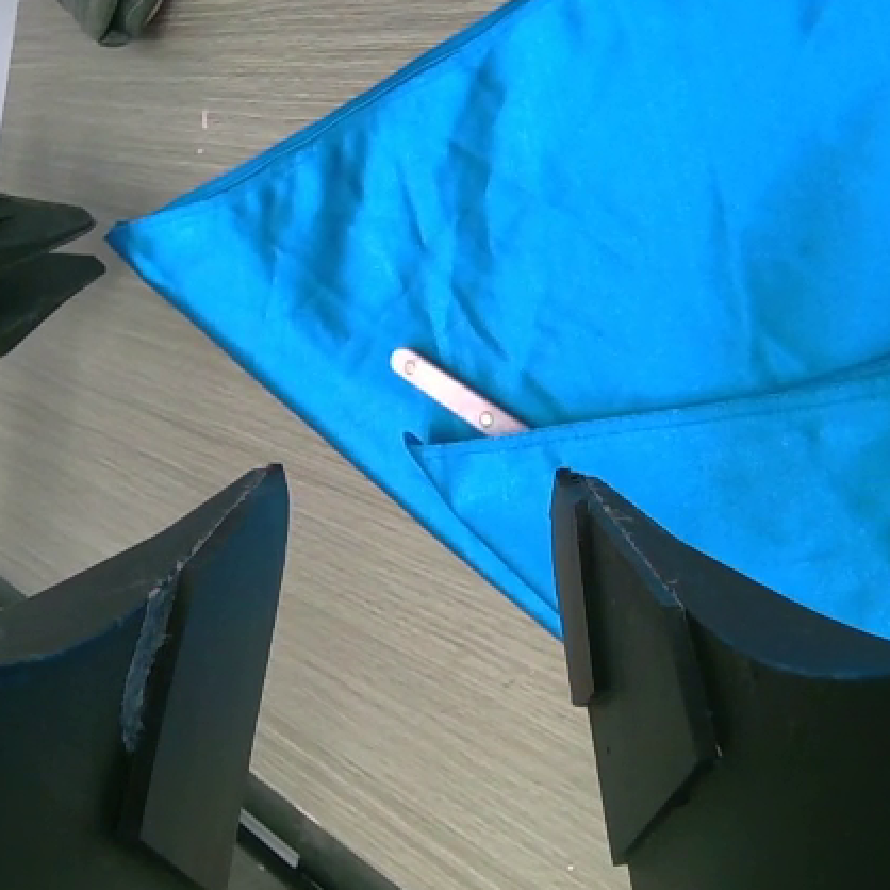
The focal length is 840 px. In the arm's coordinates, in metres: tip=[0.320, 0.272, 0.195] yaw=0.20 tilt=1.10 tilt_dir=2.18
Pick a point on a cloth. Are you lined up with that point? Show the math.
Cloth: pixel (742, 207)
Spot straight below the gripper: (734, 485)
Offset right in the picture ~ 0.005 m
Offset up in the picture ~ 0.097 m
Picture right, in the arm's axes = (cos(yaw), sin(yaw)) = (cos(0.20), sin(0.20)) = (0.980, 0.199)
Picture up, in the arm's axes = (-sin(yaw), cos(yaw)) = (-0.199, 0.980)
Move = offset right * picture right + offset up * picture up = 0.005 * (0.980, 0.199) + 0.097 * (-0.199, 0.980) = (-0.014, 0.096) m
New position = tip + move = (0.320, 0.272) + (-0.014, 0.096) = (0.306, 0.368) m
Length of the move = sqrt((-0.014)**2 + 0.096**2) = 0.097 m
Lined up (within 0.02 m)? 0.097 >= 0.02, so no
